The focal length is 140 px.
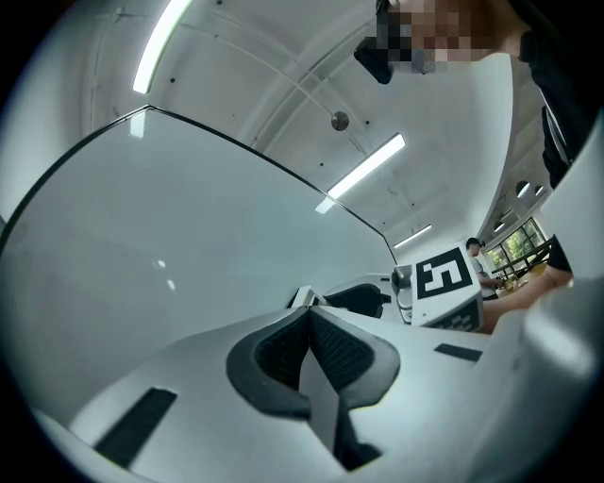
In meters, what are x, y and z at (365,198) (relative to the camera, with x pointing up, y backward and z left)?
(1.003, -3.260, -1.516)

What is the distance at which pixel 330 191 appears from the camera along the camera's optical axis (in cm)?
190.2

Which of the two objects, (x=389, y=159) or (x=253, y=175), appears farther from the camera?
(x=389, y=159)

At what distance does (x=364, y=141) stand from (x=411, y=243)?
4.24 m

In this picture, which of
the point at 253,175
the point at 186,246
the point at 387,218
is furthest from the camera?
the point at 387,218

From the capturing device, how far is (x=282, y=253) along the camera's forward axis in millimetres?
248

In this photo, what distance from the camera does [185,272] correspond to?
0.13 meters

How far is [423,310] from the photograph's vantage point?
9.6 centimetres

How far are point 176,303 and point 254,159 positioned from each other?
1.208 ft

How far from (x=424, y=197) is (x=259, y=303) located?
5.05 metres

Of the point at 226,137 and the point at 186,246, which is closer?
the point at 186,246

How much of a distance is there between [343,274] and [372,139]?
8.815 feet

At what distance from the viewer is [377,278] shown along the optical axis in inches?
7.80

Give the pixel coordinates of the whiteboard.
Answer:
(142,236)

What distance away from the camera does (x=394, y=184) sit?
9.694 feet

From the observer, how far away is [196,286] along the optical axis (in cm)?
13.5

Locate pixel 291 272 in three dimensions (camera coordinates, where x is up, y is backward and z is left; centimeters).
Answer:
(-5.6, -23.8, 2.2)

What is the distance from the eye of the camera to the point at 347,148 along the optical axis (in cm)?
211.8
